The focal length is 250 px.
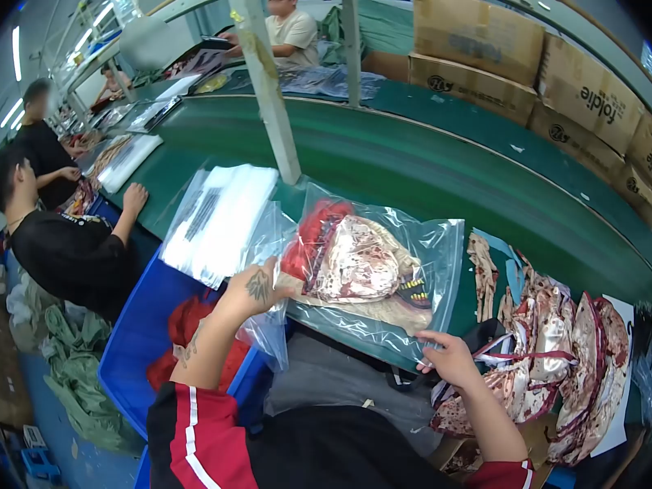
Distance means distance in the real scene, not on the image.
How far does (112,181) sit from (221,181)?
0.69m

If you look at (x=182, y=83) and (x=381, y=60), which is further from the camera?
(x=381, y=60)

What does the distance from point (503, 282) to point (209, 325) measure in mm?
614

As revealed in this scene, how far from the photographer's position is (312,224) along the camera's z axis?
1.628 ft

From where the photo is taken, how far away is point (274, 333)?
524 mm

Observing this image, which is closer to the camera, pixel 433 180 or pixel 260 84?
pixel 260 84

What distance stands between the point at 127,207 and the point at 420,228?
35.23 inches

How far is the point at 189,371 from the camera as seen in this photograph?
324 millimetres

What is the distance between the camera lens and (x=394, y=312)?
467mm

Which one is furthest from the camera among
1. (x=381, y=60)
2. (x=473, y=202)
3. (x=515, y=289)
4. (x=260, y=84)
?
(x=381, y=60)

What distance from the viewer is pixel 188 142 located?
866mm

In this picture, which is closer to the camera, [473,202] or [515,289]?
[515,289]

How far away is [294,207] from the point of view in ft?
2.06

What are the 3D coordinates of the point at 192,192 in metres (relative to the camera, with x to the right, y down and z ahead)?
(-0.411, -0.163, 0.687)

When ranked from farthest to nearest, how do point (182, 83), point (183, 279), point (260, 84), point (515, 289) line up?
point (182, 83), point (183, 279), point (515, 289), point (260, 84)

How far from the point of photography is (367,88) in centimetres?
90.1

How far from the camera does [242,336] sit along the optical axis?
0.53 metres

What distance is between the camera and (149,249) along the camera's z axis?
28.84 inches

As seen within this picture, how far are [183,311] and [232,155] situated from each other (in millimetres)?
602

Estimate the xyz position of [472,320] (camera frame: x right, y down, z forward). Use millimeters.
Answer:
(306, 157, 440)

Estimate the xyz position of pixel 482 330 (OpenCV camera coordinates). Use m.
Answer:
(0.318, 0.173, 0.416)

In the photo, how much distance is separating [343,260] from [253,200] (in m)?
0.31

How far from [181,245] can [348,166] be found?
0.51 m
